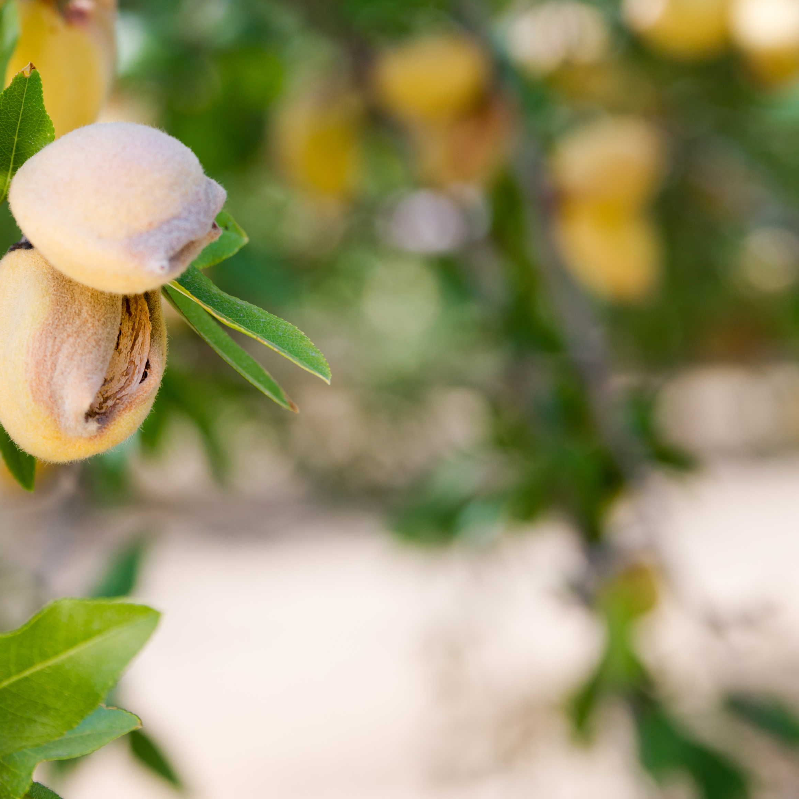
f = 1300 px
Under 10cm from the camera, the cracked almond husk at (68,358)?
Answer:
no
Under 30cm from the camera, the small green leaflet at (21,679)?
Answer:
yes
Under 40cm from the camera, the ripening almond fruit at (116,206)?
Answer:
yes
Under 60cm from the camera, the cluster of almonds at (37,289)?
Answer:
yes
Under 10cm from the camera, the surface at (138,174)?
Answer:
no
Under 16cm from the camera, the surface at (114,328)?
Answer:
no
